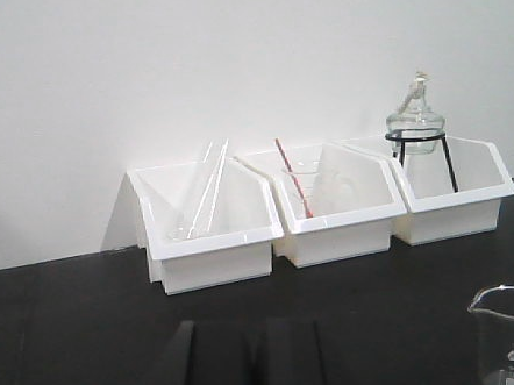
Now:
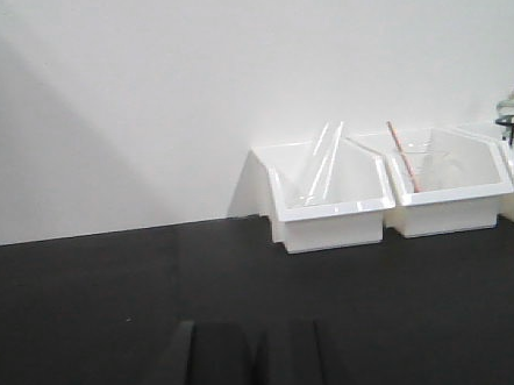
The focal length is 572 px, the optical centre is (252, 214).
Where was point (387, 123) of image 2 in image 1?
[275, 141]
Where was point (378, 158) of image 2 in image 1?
[265, 181]
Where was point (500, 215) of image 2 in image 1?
[394, 237]
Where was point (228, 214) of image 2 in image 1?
[102, 247]
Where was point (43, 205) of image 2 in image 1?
out of view
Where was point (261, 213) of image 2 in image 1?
[139, 245]
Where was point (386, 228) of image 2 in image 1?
[277, 257]
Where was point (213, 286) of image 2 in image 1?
[71, 345]
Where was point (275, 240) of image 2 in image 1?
[152, 279]
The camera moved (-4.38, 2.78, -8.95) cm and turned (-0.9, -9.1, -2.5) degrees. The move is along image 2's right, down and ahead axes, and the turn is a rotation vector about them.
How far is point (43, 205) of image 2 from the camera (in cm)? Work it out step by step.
Same point in image 1: out of view, so can't triangulate
Depth by eye: about 89.2 cm
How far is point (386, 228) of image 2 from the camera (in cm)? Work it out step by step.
Same point in image 1: (277, 257)
Lens distortion: small
With the camera's turn undone = (277, 257) rotated by (0.9, 9.1, 2.5) degrees = (368, 252)
Shift in y = 252 - 228 = 24 px
Pixels from centre = 252 - 214 = 38 px
Depth = (focal length * move down - pixels from centre * move ahead) / shift = (572 * 2.78 - 38 * (-8.95)) / 24 = (1590.16 - (-340.1)) / 24 = 1930.26 / 24 = 80.4 cm
